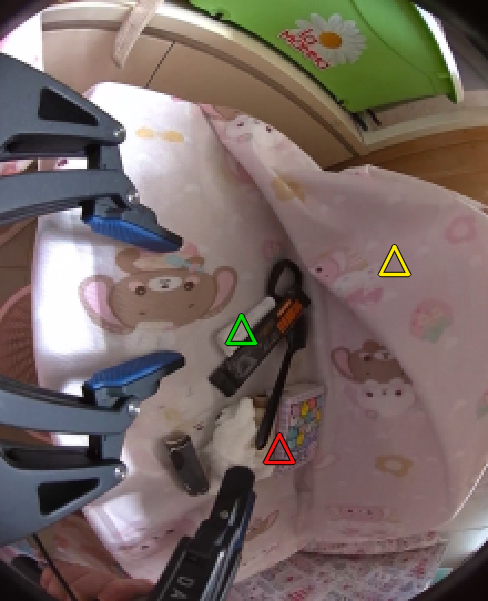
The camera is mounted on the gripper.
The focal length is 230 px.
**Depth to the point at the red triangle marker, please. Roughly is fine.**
14 cm

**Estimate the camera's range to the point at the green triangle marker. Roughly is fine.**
15 cm

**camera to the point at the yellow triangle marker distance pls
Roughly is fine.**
12 cm

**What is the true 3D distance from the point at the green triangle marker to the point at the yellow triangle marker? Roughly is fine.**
11 cm

